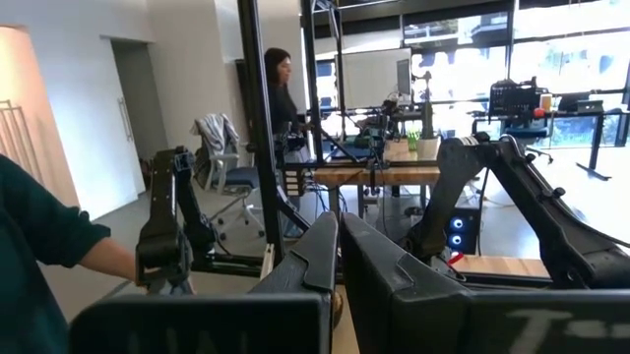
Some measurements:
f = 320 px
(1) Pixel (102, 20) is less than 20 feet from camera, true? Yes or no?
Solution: yes
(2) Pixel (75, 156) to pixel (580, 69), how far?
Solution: 18.1 feet
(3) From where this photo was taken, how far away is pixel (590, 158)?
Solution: 12.2 feet
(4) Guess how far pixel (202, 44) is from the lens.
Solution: 12.0 feet
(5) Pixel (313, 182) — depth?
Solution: 6.5 feet
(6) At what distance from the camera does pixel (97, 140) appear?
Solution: 11.2 feet
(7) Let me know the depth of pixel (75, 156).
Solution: 10.4 feet
